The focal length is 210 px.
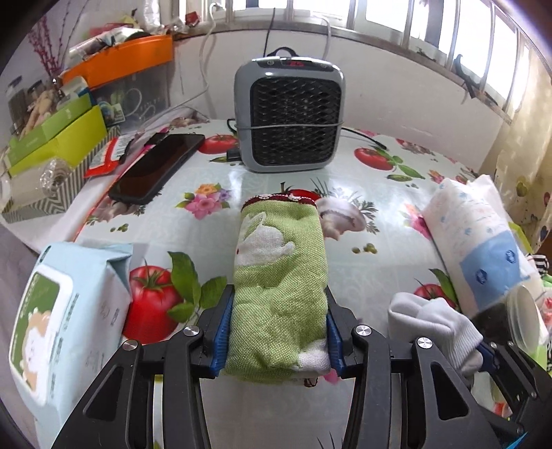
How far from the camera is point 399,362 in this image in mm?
60

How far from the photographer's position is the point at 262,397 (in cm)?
10.4

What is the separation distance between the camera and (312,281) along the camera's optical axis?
96 mm

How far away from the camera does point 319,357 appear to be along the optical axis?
7.8 centimetres

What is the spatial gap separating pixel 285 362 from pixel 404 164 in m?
0.358

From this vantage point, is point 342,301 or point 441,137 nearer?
point 342,301

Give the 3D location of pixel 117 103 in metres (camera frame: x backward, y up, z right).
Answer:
(-0.305, 0.292, -0.349)

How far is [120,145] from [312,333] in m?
0.359

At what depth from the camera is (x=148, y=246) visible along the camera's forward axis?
0.557 ft

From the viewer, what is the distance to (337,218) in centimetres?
20.3

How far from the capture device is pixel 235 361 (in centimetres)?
7.9

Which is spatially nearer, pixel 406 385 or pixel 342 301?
pixel 406 385

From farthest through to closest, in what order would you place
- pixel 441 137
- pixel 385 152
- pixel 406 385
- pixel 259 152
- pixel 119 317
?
pixel 441 137 > pixel 385 152 > pixel 259 152 > pixel 119 317 > pixel 406 385

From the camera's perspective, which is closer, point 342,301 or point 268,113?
point 342,301

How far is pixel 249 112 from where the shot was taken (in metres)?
0.180

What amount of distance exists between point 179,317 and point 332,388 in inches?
4.59

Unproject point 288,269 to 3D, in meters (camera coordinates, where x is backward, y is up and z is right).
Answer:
(-0.103, -0.017, 0.007)

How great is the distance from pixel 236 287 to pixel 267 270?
0.76 inches

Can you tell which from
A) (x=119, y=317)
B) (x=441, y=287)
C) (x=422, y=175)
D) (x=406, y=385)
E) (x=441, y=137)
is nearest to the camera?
(x=406, y=385)

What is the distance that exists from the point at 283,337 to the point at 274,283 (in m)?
0.028

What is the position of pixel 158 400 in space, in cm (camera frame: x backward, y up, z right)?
(-9.3, -11.0, -7.7)

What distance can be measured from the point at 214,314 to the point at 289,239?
0.179ft

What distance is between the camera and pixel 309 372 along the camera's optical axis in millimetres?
77
